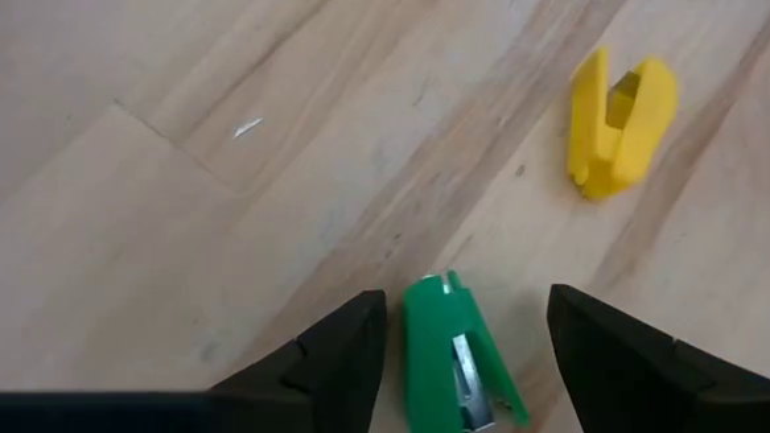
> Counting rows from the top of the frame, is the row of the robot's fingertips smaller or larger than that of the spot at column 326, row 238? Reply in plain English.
The row number is larger for the robot's fingertips.
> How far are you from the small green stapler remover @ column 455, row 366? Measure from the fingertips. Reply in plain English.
Close to 1.9 cm.
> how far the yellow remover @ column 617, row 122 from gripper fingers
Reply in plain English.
About 6.4 cm from the yellow remover @ column 617, row 122.
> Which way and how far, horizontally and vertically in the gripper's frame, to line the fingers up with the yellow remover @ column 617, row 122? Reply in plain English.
Move the gripper 4.2 cm right and 4.2 cm up.
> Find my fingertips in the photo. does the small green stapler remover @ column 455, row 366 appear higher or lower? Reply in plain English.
The small green stapler remover @ column 455, row 366 is lower in the photo.
